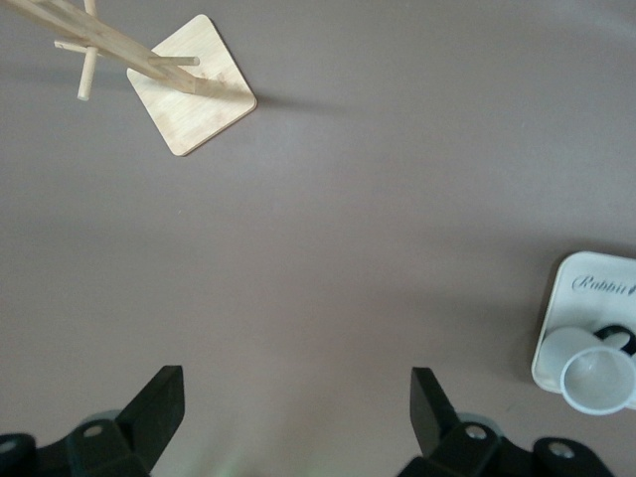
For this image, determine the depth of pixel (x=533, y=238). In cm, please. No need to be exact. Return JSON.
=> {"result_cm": 57}
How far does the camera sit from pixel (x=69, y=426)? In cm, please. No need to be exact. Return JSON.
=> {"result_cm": 73}
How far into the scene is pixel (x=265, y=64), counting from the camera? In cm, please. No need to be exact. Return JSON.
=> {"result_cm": 59}
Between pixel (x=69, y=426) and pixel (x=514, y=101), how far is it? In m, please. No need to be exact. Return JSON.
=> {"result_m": 0.96}
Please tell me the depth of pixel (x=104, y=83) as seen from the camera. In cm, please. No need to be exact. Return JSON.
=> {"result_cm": 62}
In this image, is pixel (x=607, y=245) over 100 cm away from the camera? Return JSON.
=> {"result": false}
